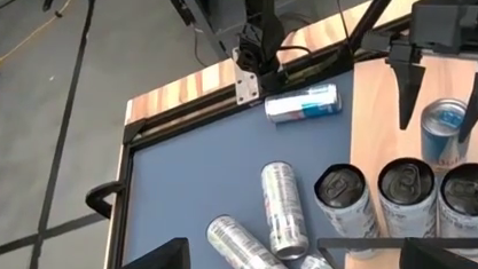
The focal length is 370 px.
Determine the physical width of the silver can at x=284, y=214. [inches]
2.1 in
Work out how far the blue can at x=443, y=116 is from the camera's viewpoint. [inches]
16.4 in
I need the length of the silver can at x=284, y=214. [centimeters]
16.2 cm
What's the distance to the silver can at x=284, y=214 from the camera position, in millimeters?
572 mm
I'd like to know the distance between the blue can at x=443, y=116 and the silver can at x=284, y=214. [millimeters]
260 mm
